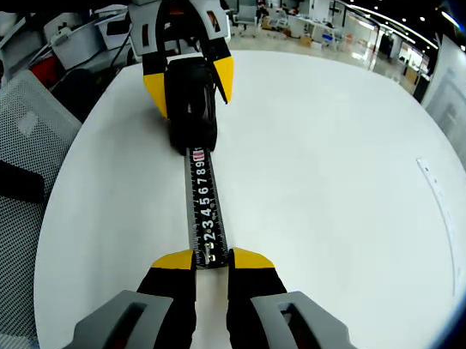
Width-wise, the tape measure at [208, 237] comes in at 2.6 centimeters.
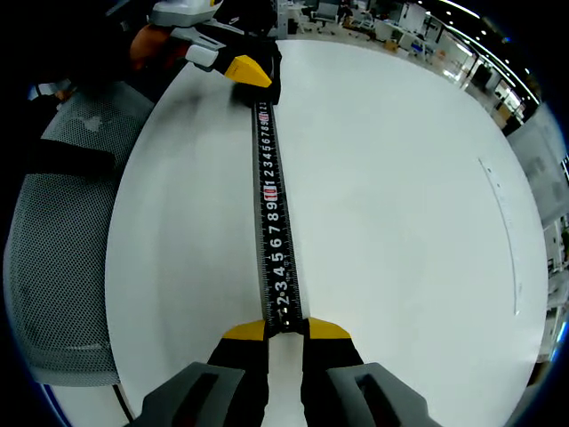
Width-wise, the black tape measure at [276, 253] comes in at 2.2 centimeters.
